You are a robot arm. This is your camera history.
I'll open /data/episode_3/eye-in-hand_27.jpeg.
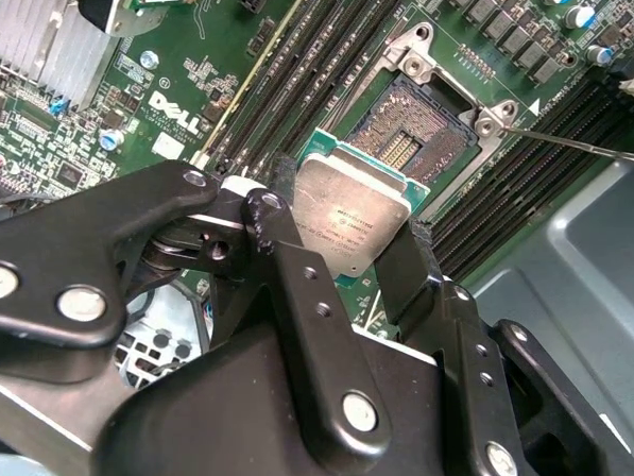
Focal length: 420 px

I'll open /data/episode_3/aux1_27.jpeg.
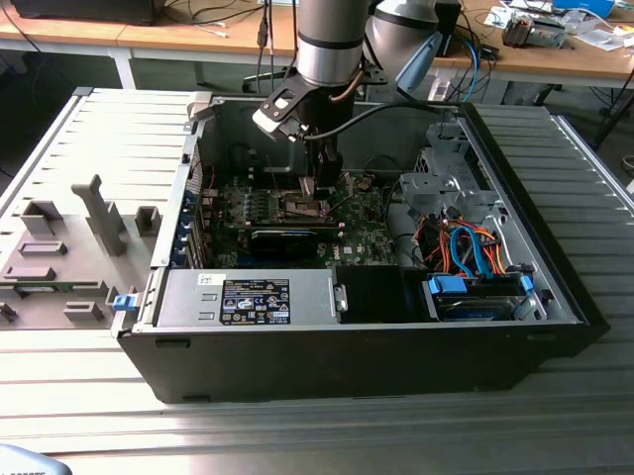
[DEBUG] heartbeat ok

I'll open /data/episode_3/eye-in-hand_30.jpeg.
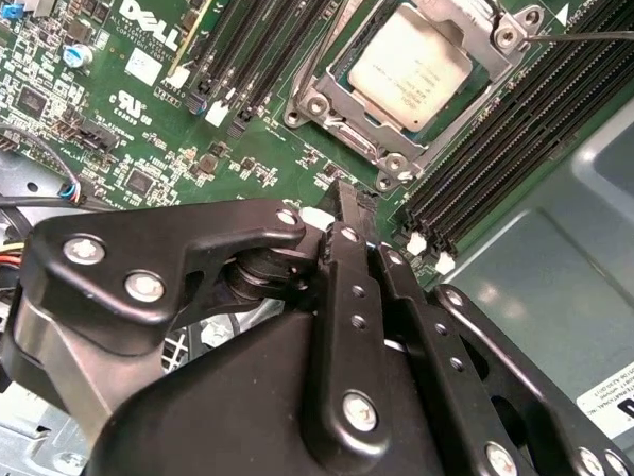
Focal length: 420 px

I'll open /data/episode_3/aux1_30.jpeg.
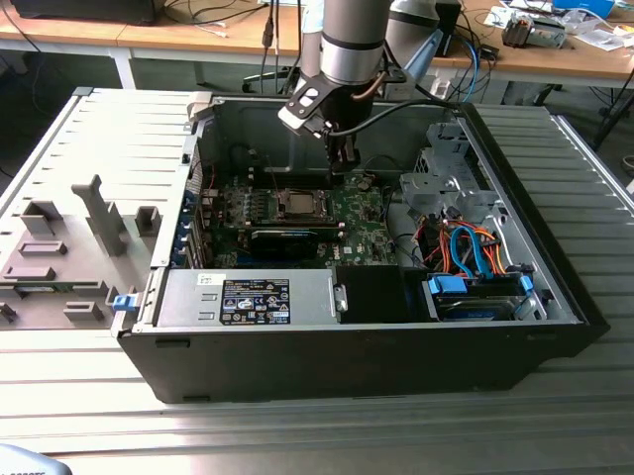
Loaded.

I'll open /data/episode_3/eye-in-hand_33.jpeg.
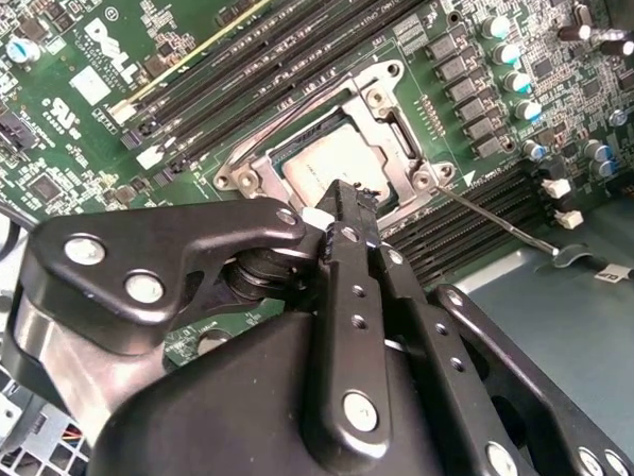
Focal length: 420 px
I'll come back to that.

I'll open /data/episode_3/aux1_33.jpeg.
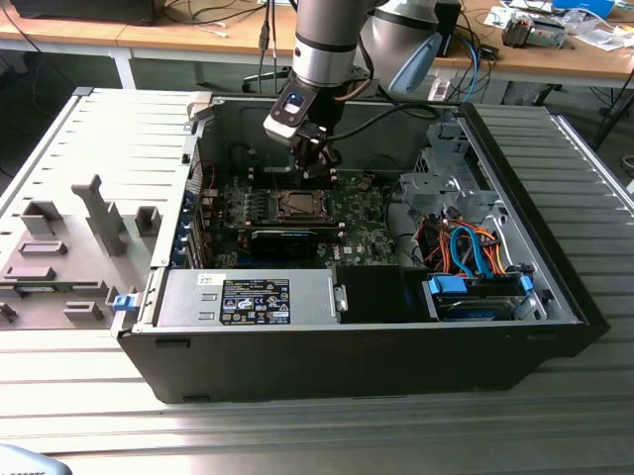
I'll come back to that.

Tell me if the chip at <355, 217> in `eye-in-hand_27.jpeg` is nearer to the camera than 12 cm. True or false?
False
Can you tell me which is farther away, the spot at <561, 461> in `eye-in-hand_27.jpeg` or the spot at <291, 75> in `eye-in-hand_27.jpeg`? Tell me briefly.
The spot at <291, 75> in `eye-in-hand_27.jpeg` is farther.
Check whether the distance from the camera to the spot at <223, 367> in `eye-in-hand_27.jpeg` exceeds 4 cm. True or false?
True
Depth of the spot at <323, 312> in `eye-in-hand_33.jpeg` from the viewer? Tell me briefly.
It's about 8.7 cm away.
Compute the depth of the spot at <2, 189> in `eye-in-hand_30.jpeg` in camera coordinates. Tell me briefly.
Depth: 22.6 cm.
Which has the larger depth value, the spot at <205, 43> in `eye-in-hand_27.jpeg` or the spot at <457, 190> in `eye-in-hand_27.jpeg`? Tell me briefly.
The farther one is the spot at <457, 190> in `eye-in-hand_27.jpeg`.
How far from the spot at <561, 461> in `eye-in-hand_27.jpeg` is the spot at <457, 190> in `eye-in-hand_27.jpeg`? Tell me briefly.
It comes to 15.1 cm.
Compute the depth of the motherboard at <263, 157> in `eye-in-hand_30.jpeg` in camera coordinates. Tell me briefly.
Somewhere near 20.6 cm.
